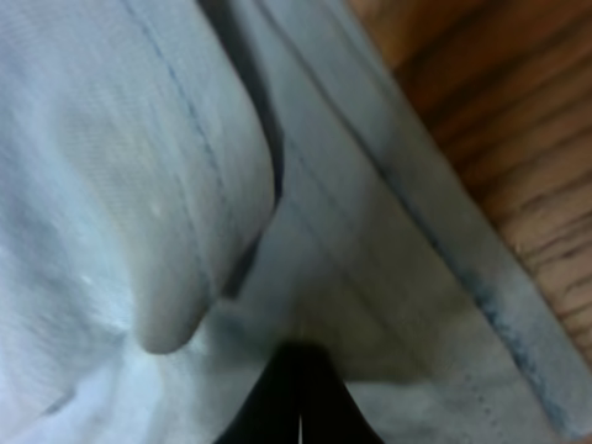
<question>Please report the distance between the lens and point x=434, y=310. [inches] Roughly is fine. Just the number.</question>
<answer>3</answer>
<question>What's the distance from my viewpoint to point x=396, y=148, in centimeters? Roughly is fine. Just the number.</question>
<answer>7</answer>
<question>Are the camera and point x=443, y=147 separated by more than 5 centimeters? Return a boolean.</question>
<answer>True</answer>
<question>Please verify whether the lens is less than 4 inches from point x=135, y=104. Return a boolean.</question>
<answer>True</answer>
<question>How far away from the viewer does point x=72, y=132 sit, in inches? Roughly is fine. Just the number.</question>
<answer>3</answer>
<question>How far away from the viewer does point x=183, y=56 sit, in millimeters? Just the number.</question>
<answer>71</answer>
